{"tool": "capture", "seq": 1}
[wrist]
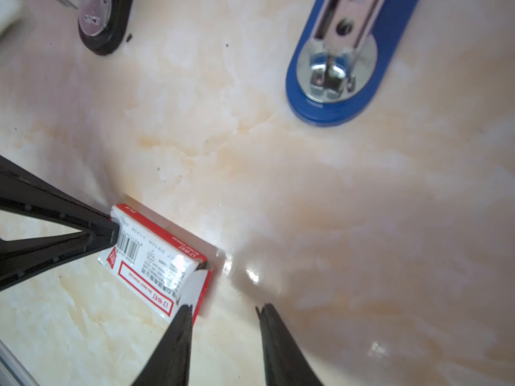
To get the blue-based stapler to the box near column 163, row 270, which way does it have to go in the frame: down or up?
Down.
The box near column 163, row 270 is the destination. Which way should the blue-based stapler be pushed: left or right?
Left.
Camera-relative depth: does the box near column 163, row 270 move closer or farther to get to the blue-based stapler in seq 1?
Closer.
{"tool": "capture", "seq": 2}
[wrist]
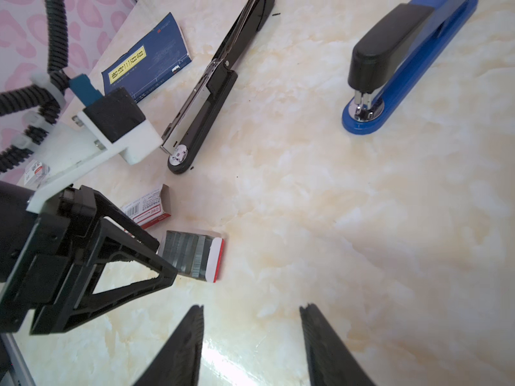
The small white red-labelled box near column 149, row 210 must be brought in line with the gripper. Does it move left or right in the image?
Right.
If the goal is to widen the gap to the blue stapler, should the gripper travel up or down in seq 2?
Down.
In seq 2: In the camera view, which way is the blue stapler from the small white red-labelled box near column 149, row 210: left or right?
Right.
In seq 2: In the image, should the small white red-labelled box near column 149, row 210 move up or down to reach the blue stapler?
Up.
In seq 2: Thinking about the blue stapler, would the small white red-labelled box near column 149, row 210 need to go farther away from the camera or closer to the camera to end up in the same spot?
Closer.
